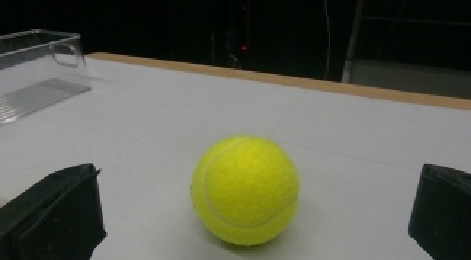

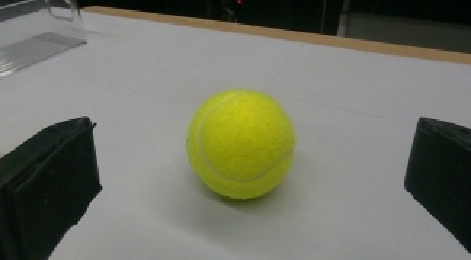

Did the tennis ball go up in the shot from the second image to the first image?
no
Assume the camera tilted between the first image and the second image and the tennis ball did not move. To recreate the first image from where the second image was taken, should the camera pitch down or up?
up
